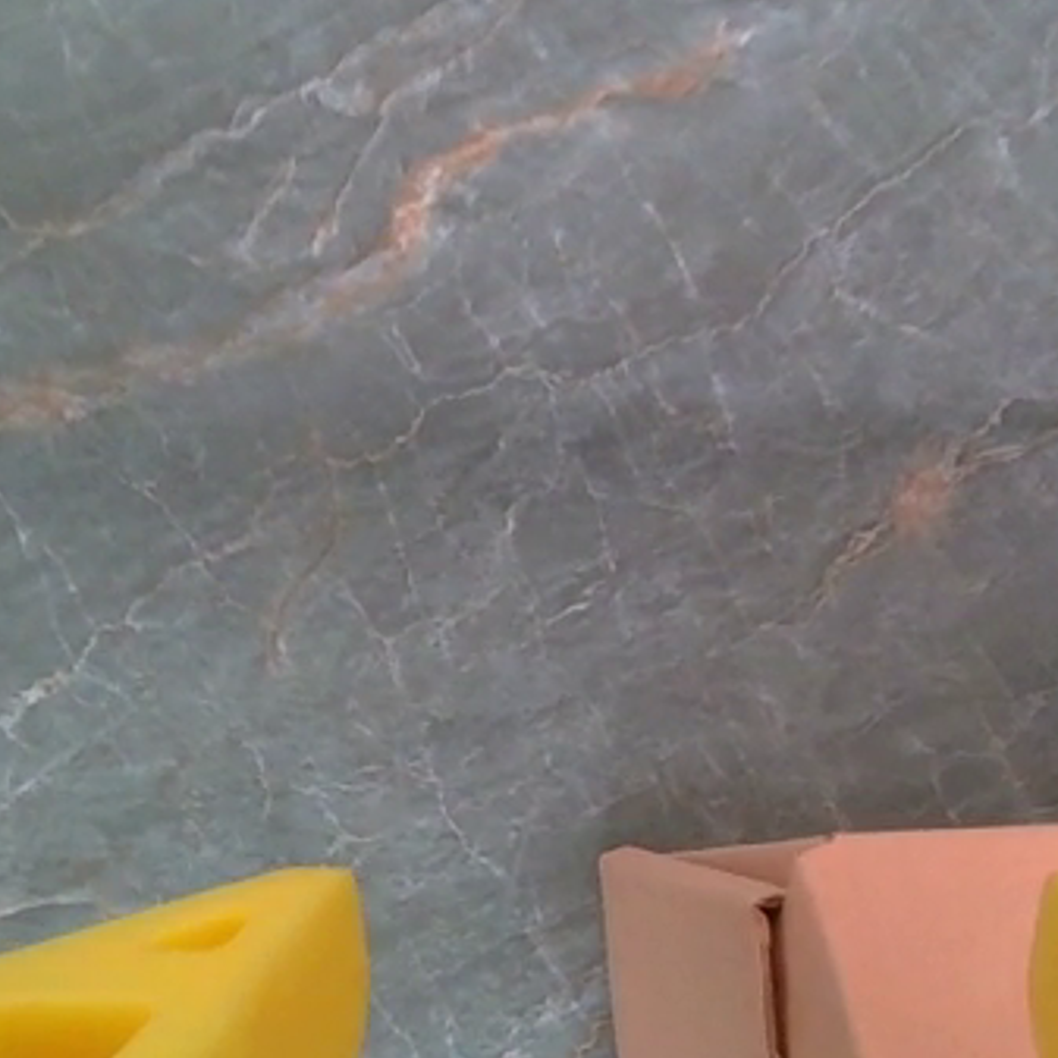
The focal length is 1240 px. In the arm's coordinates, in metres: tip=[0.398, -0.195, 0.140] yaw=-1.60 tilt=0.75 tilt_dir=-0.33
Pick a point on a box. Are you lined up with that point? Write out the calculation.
Box: pixel (817, 993)
Spot straight below the gripper: (515, 857)
Gap right in the picture ≈ 0.016 m
Gap up in the picture ≈ -0.009 m
Picture right, in the arm's axes = (cos(yaw), sin(yaw)) = (cos(-1.60), sin(-1.60)) = (-0.029, -1.000)
Picture up, in the arm's axes = (-sin(yaw), cos(yaw)) = (1.000, -0.029)
Move = gap right × picture right + gap up × picture up = 0.016 × (-0.029, -1.000) + (-0.009) × (1.000, -0.029) = (-0.009, -0.016) m
Goal = tip + move = (0.398, -0.195) + (-0.009, -0.016) = (0.389, -0.211) m
Length of the move = √((-0.009)² + (-0.016)²) = 0.018 m
Lined up (within 0.02 m)? 0.018 < 0.02, so yes
